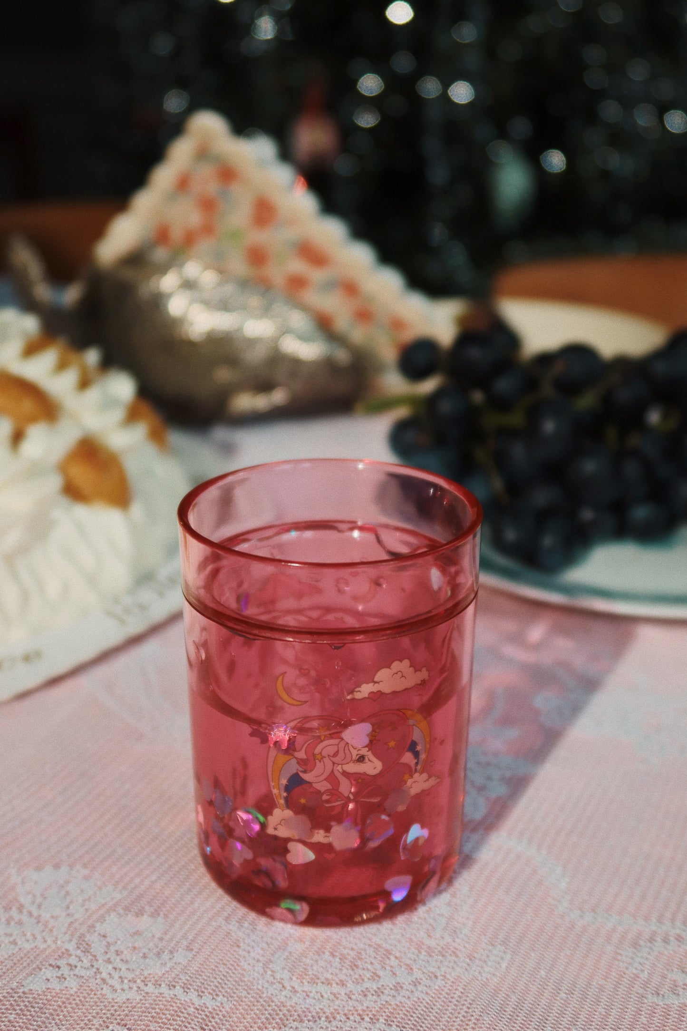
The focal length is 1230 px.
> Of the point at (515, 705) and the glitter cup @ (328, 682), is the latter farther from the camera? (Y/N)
N
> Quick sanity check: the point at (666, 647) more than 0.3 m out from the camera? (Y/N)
Y
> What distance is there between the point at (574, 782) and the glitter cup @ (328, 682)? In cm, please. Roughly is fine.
~10 cm
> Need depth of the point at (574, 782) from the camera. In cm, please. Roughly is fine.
~35 cm
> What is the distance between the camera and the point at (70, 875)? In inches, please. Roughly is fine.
~12 in
